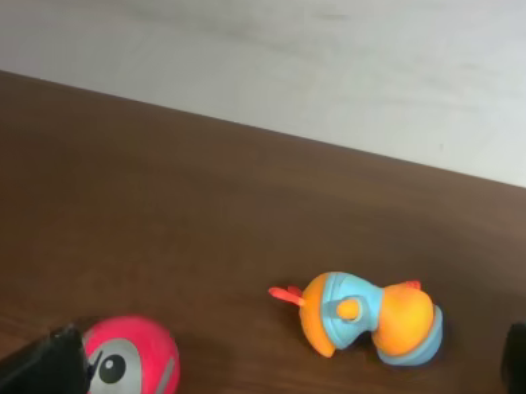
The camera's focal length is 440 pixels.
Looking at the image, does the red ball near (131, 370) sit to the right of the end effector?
no
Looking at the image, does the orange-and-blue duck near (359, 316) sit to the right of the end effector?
yes
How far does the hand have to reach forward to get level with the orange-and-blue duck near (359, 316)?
15 centimetres
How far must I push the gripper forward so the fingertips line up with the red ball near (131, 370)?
8 centimetres
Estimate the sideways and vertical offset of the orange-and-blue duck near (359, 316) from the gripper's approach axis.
right: 4 centimetres; down: 12 centimetres
